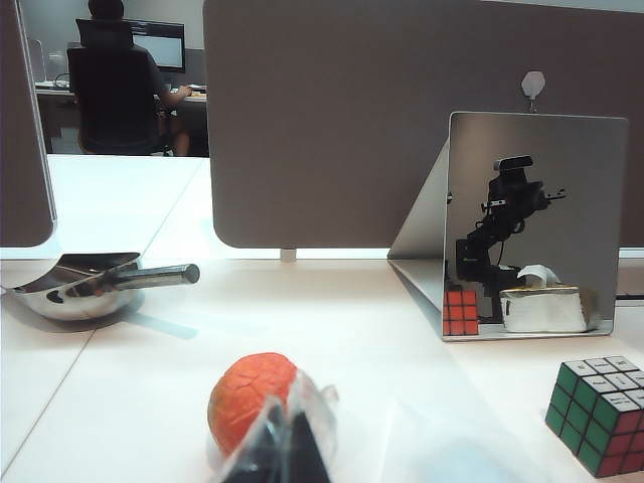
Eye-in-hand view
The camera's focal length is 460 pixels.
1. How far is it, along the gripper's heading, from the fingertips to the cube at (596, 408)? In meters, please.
0.159 meters
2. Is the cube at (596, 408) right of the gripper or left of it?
right
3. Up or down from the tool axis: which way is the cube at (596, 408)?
down
